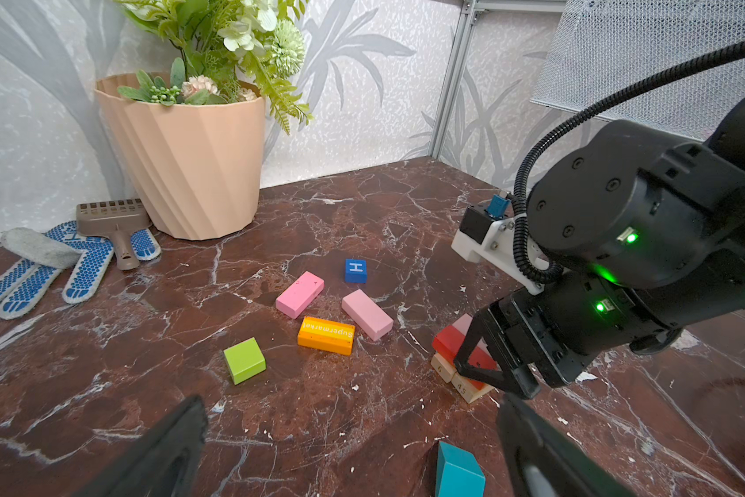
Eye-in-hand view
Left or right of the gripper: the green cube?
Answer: left
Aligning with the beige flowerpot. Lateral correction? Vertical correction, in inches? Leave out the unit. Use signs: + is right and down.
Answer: (-7.4, -0.8)
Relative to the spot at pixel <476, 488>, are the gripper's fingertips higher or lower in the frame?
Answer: higher
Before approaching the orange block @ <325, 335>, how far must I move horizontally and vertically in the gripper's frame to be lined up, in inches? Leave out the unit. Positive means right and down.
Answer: (-1.0, 5.4)
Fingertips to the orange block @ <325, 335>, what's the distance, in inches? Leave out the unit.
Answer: 8.9
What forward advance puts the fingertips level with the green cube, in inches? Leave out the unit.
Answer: 5.7
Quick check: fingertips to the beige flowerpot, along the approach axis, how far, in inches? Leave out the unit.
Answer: 11.8
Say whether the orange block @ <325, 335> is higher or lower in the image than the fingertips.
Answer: higher
